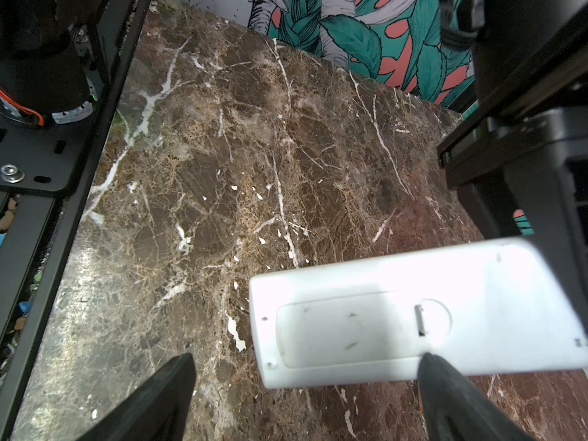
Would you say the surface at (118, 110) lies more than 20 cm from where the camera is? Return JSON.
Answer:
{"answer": true}
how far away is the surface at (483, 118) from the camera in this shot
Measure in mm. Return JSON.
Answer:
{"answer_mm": 100}
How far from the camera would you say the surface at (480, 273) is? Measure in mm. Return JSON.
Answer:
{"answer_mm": 92}
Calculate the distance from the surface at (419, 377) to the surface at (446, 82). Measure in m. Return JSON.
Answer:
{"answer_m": 0.752}
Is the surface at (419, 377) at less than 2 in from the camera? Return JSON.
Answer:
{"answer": false}
